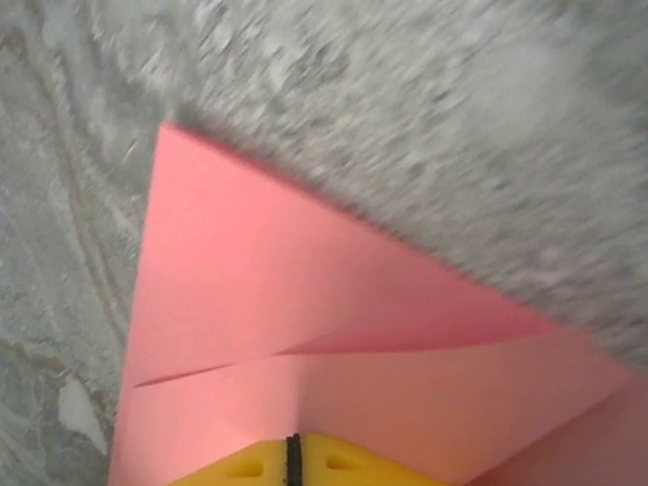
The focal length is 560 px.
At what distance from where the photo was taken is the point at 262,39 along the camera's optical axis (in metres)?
0.085

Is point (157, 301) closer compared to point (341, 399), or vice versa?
point (341, 399)

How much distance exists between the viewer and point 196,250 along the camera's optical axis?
0.324 ft

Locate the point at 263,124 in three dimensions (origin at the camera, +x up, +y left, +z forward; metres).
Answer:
(0.019, 0.010, 0.088)

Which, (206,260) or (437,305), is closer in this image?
(437,305)

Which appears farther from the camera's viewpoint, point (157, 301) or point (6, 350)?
point (6, 350)

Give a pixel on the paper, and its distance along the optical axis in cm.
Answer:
(259, 298), 9.1 cm

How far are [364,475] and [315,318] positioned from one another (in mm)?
23

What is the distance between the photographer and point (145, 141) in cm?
10.5

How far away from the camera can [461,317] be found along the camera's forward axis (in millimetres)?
73

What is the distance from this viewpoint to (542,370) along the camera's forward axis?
6.9 centimetres

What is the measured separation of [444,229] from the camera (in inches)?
2.92

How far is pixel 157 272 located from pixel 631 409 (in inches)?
3.15

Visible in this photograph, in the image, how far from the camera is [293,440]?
3.42 inches

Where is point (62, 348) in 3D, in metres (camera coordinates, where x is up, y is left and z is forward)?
(-0.027, 0.066, 0.138)

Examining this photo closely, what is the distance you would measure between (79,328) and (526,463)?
0.339 feet

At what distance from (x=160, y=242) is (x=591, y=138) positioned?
0.243 feet

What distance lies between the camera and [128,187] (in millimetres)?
110
